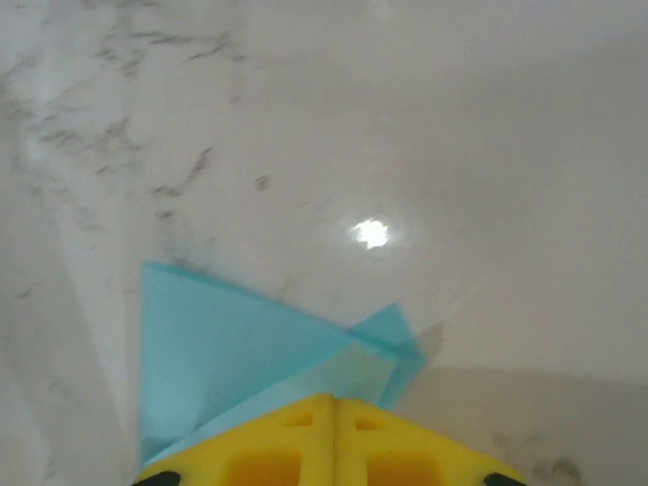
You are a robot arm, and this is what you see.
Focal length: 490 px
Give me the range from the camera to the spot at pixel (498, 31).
I'd say 3 in.
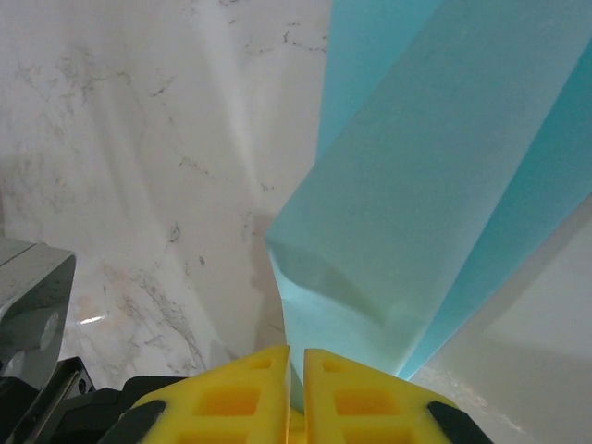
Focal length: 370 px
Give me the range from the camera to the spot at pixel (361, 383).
I'd say 3 in.
